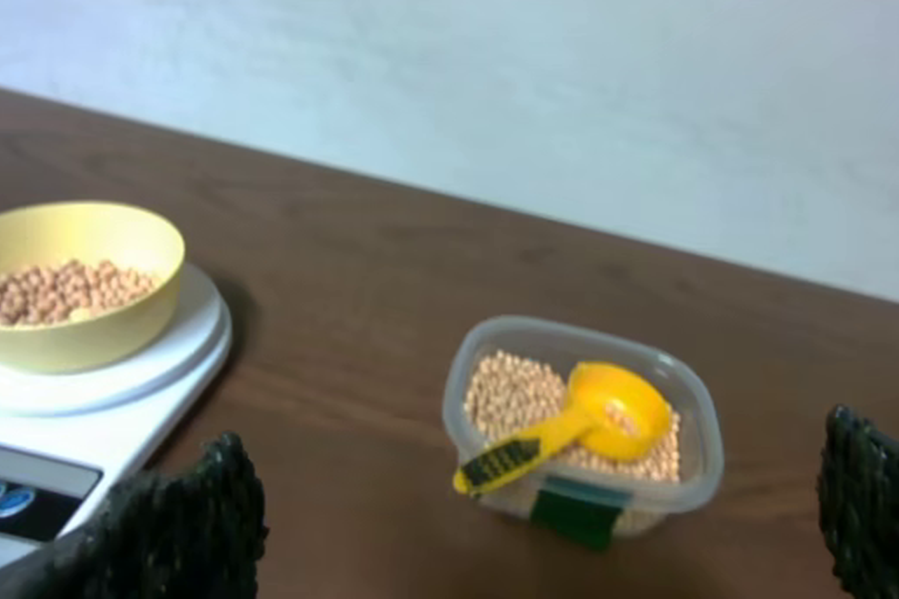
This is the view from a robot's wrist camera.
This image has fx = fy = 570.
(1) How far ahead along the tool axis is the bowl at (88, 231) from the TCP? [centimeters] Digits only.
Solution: 25.9
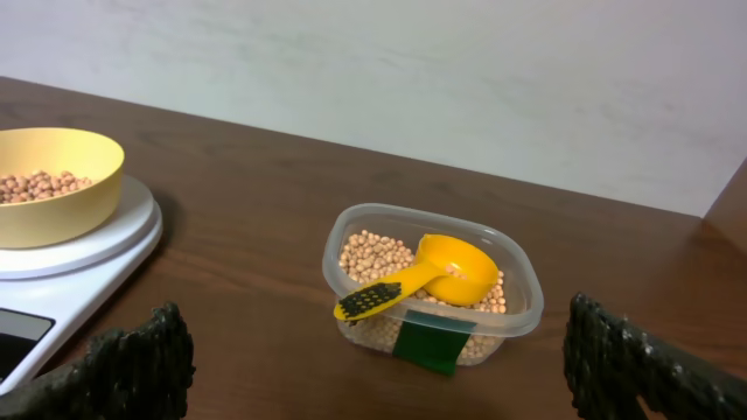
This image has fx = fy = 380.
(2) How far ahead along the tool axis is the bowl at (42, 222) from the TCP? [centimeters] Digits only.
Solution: 14.7
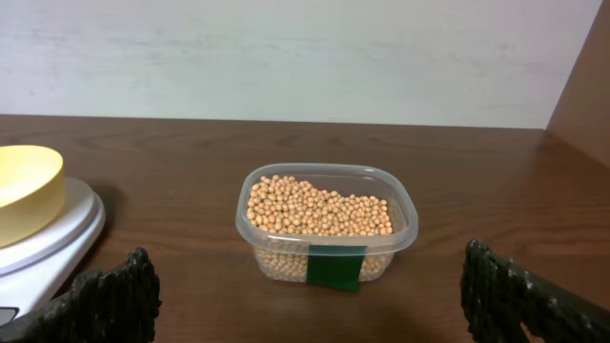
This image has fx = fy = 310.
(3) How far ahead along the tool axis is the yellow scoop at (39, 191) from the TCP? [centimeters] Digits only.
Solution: 15.8
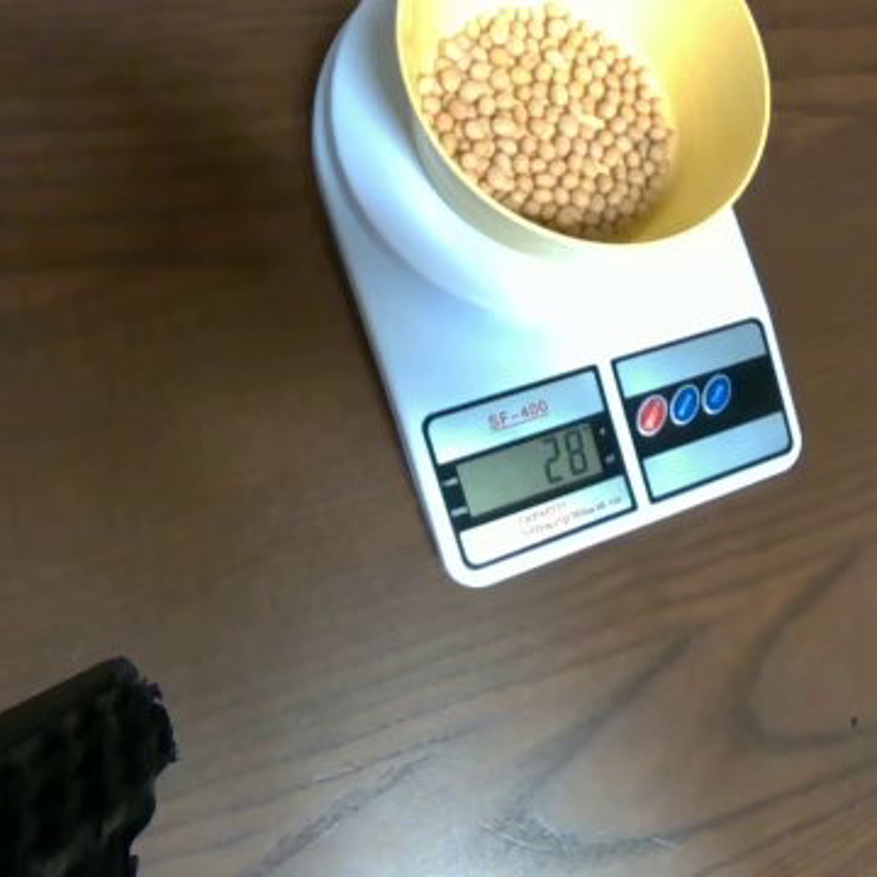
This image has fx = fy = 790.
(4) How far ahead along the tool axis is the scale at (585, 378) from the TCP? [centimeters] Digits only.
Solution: 19.6
